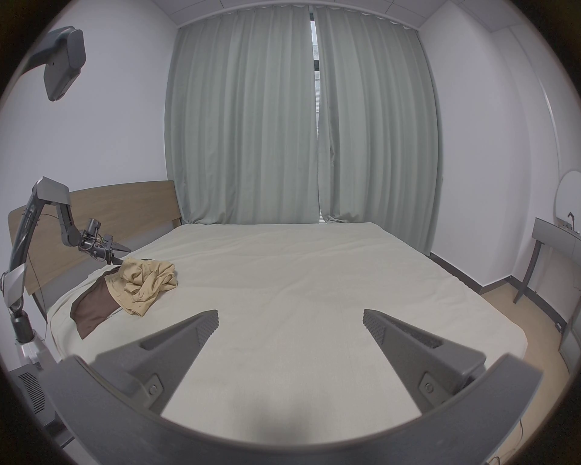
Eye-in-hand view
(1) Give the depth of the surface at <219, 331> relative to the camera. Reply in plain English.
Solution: Roughly 0.37 metres from the viewpoint.
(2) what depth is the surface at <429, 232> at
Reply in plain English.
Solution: Somewhere near 1.41 metres.
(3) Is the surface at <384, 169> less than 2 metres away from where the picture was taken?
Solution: yes
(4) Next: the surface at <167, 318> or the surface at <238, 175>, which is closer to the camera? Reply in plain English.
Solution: It's the surface at <167, 318>.
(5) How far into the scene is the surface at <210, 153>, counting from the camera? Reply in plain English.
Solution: 1.28 metres, roughly.
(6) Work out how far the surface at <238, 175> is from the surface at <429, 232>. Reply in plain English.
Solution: It comes to 2.11 metres.
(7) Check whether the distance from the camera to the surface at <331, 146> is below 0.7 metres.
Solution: no
